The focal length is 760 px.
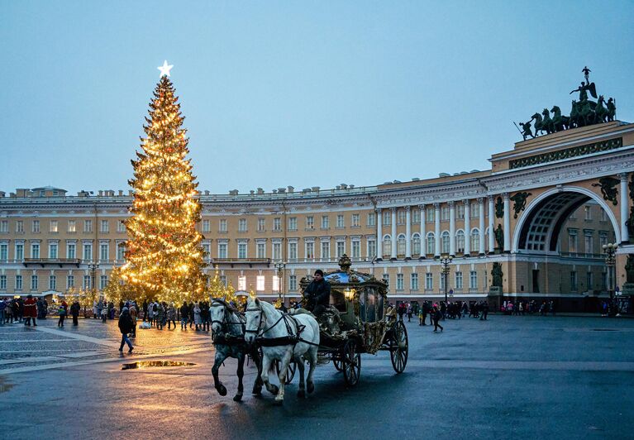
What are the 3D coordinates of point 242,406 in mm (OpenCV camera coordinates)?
(-1263, 3164, 12820)

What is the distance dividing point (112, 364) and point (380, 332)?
816 cm

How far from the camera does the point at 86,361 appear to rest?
21438mm

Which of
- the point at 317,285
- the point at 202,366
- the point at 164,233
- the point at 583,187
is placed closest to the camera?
the point at 317,285

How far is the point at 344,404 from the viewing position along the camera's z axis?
13008mm

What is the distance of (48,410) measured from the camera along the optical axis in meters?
12.2

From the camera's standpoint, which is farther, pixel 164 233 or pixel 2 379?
pixel 164 233

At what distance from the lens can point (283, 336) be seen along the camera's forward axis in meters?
13.4

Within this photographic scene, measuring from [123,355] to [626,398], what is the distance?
15788mm

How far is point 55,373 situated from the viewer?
58.9 ft

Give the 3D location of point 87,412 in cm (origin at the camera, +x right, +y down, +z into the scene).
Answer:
(-368, 308, 1209)

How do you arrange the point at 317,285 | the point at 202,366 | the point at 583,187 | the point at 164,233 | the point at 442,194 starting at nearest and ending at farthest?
1. the point at 317,285
2. the point at 202,366
3. the point at 164,233
4. the point at 583,187
5. the point at 442,194

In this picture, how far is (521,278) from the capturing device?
70.5m

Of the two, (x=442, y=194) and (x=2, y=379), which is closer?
(x=2, y=379)

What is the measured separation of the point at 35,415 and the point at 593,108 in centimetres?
6027

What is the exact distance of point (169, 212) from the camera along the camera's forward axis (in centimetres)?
4588

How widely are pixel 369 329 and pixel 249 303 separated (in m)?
4.00

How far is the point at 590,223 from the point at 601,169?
62.2ft

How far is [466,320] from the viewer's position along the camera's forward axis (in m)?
56.7

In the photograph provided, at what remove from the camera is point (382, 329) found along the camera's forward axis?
56.1ft

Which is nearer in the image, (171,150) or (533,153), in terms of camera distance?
(171,150)

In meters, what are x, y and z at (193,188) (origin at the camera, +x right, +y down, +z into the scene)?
(-7.66, -1.98, 46.97)

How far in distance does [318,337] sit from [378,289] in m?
3.56
